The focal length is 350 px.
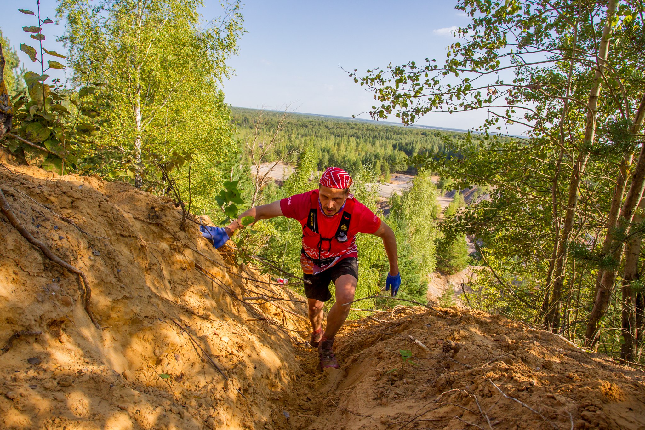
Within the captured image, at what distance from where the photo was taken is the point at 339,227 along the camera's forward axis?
9.98 feet

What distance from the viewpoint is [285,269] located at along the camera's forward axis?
19.4m

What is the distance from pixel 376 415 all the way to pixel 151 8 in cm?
1600

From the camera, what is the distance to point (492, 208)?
643 cm

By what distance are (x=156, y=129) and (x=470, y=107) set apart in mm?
11050

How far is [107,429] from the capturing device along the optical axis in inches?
48.1

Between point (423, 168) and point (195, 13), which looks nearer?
point (423, 168)

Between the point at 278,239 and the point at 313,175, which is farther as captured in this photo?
the point at 313,175

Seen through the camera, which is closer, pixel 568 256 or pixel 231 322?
pixel 231 322

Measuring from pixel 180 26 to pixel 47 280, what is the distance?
48.8ft

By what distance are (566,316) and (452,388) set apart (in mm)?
3263

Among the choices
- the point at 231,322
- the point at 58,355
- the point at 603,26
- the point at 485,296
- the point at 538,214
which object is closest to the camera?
the point at 58,355

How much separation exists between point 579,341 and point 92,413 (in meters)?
5.76

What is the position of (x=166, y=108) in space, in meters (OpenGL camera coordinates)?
(-5.62, 3.83, -12.69)

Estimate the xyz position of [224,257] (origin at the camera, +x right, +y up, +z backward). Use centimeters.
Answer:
(-97, -41, -346)

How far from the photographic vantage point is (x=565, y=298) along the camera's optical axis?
5582mm

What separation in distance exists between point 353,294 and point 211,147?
12.3 m

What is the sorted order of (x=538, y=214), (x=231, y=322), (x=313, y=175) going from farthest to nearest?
(x=313, y=175) > (x=538, y=214) > (x=231, y=322)

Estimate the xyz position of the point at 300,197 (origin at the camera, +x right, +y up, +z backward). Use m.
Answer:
(-0.19, 0.15, -3.08)

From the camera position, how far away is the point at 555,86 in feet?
18.4

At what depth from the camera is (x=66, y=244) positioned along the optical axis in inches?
67.6

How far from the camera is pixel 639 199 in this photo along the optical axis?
3.82 m

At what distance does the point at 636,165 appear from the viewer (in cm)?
376
